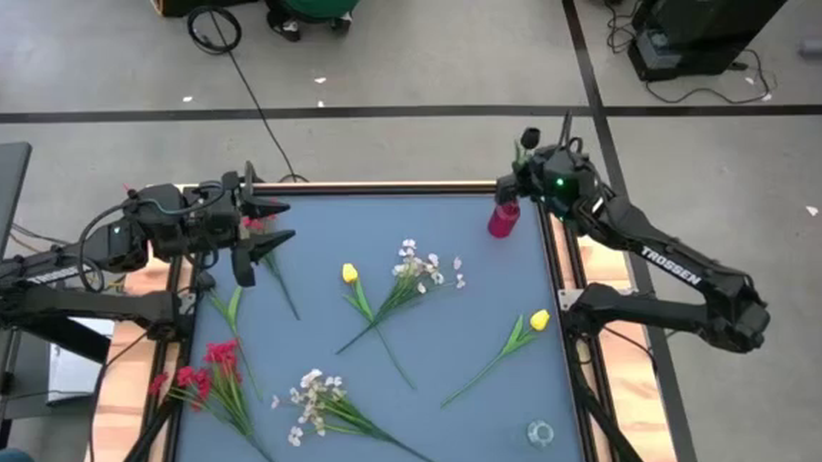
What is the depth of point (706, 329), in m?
0.715
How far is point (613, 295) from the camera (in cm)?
89.7
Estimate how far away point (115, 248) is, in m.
0.654
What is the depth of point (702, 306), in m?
0.755
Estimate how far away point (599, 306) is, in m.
0.893
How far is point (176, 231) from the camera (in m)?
0.646
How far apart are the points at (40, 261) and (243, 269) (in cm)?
30.9
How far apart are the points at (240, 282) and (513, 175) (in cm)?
52.5
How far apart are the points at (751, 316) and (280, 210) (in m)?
0.746
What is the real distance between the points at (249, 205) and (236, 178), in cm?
4.8
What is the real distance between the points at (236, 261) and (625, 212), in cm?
61.2
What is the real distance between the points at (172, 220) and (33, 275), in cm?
24.1
